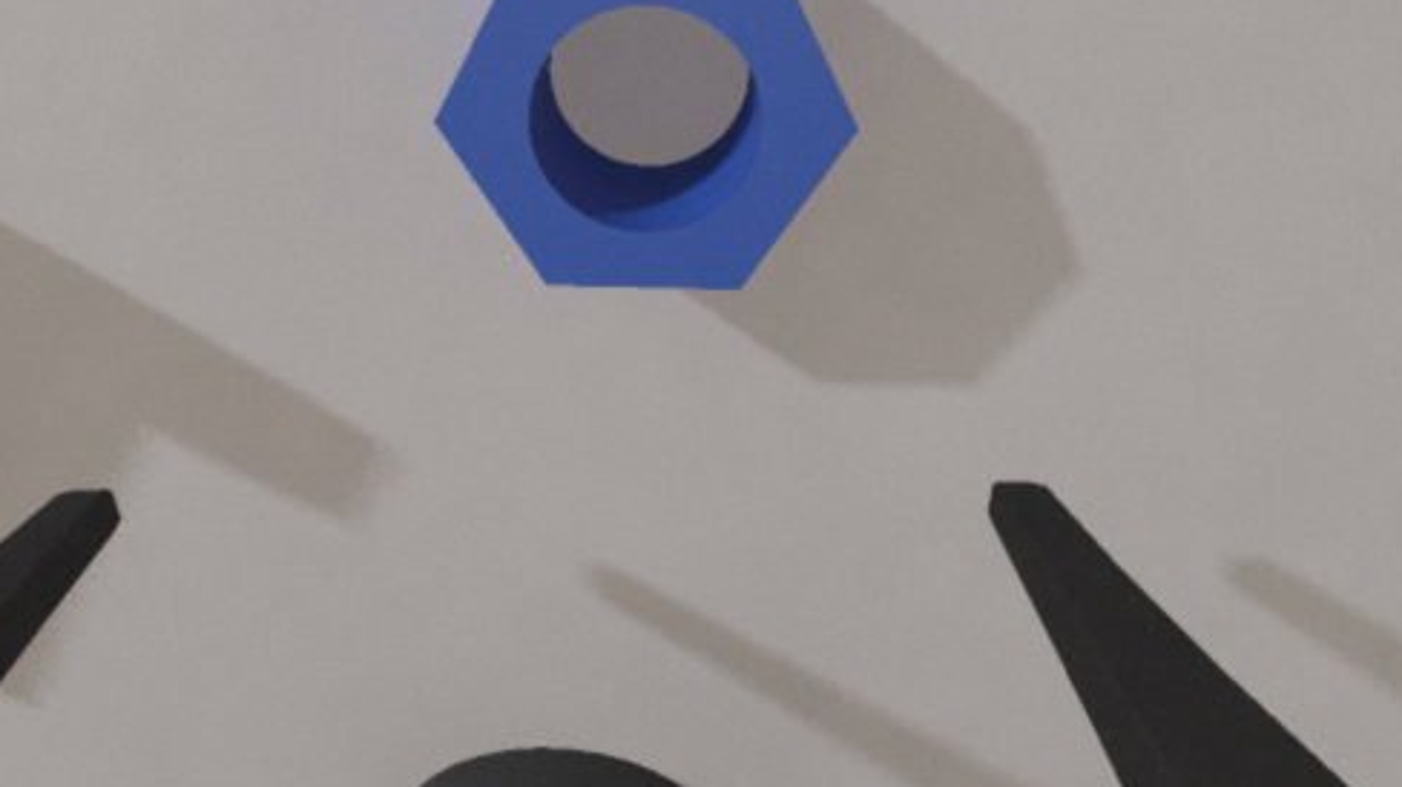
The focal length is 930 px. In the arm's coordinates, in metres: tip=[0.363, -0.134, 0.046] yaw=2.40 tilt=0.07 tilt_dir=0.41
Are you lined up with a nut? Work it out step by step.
Nut: at (624, 202)
Spot straight below the gripper: (574, 358)
Gap right in the picture ≈ 0.007 m
Gap up in the picture ≈ 0.024 m
Picture right, in the arm's axes = (cos(yaw), sin(yaw)) = (cos(2.40), sin(2.40)) = (-0.737, 0.675)
Picture up, in the arm's axes = (-sin(yaw), cos(yaw)) = (-0.675, -0.737)
Move = gap right × picture right + gap up × picture up = 0.007 × (-0.737, 0.675) + 0.024 × (-0.675, -0.737) = (-0.021, -0.013) m
New position = tip + move = (0.363, -0.134) + (-0.021, -0.013) = (0.342, -0.147) m
Length of the move = √((-0.021)² + (-0.013)²) = 0.025 m
Lined up (within 0.02 m)? 0.025 ≥ 0.02, so no
